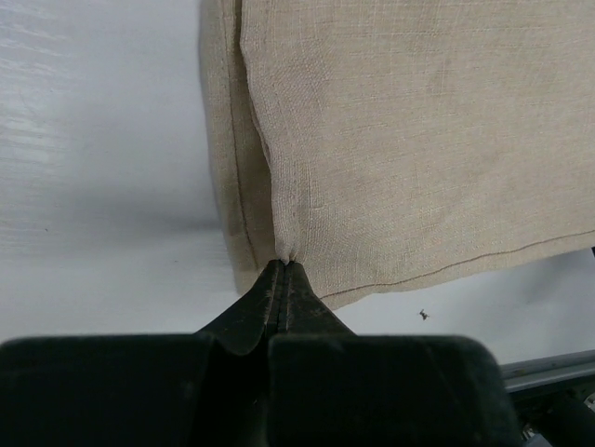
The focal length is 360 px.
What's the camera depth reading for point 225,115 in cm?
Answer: 14 cm
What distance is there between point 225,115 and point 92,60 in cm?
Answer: 5 cm
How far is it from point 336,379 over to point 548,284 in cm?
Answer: 34 cm
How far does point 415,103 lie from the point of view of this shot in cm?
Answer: 16 cm
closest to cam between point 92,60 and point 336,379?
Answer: point 336,379
